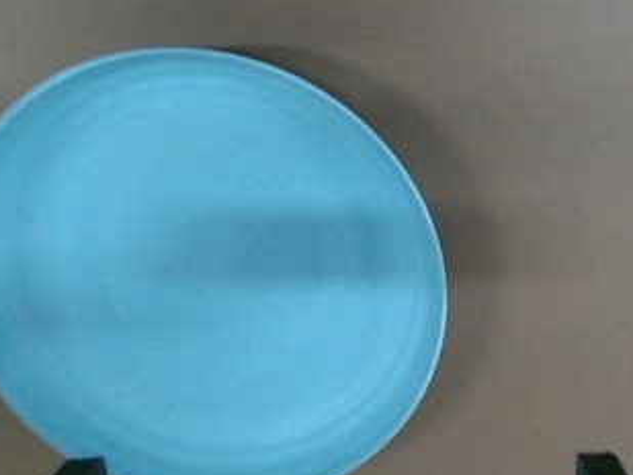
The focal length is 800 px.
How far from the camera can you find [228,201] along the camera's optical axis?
0.33 meters

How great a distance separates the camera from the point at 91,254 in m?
0.35

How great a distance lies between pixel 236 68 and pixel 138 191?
68 millimetres

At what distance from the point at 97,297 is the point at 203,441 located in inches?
3.15

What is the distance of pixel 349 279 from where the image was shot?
1.093 feet

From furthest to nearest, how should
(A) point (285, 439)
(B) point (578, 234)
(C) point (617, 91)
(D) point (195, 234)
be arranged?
(A) point (285, 439)
(D) point (195, 234)
(B) point (578, 234)
(C) point (617, 91)

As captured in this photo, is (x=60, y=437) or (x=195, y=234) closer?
(x=195, y=234)

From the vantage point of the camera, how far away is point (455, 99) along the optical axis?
301mm

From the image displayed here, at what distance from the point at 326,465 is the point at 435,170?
13.8 cm

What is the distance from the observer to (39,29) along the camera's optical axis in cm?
31.6

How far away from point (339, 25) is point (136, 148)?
0.316 feet

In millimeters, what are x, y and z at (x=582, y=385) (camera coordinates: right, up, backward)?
(115, -64, -338)

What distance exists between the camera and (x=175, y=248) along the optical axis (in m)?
0.34

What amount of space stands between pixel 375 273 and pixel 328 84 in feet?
0.26

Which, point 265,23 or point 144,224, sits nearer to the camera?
point 265,23

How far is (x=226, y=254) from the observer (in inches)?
13.31

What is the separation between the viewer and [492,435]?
0.35 m

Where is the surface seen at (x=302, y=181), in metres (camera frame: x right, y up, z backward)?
(-0.005, 0.023, -0.321)

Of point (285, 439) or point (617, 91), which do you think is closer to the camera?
point (617, 91)

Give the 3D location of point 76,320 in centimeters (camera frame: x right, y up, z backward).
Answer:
(-10.3, -3.5, -36.0)

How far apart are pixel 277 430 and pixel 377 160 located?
0.13m

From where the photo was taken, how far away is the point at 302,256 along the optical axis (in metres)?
0.33

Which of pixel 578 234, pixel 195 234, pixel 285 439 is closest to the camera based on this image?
pixel 578 234
